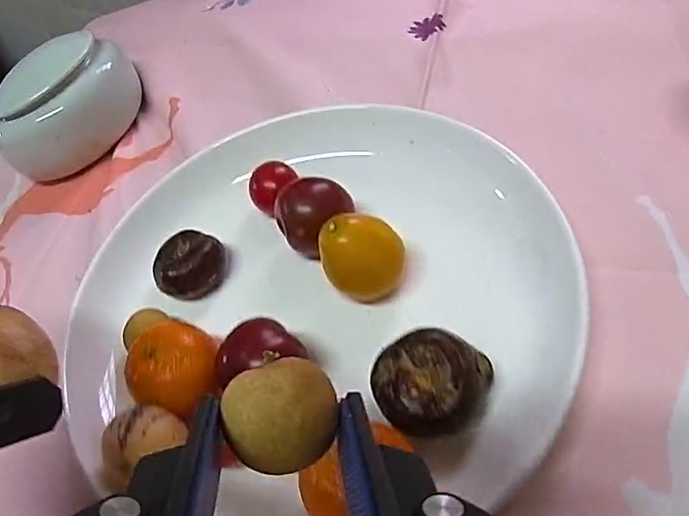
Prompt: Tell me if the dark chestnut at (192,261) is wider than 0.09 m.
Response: no

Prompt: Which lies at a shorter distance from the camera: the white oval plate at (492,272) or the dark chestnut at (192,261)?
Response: the white oval plate

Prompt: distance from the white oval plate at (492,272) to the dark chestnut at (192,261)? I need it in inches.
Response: approx. 6.0 in

